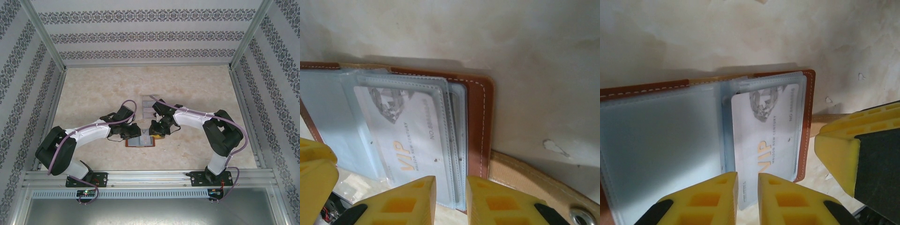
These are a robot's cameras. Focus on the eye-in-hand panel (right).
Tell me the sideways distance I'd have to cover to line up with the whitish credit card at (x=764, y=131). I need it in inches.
Right: 0.4 inches.
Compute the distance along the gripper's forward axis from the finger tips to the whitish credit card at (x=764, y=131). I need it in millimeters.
Approx. 37 millimeters.
